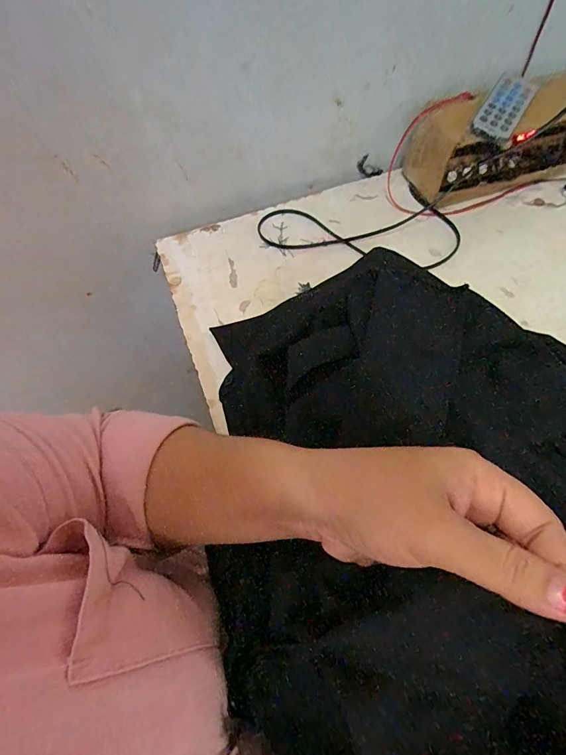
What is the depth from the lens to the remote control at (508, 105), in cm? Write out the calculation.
Edges: (520, 76), (485, 138)
Real size across the line of sight ≈ 7.1 cm
Apparent size = sqrt((520 - 485)^2 + (138 - 76)^2) = 71 px
Focal length ≈ 400 px
Depth = focal length * real size / apparent size = 400 * 7.1 / 71 = 40.0 cm
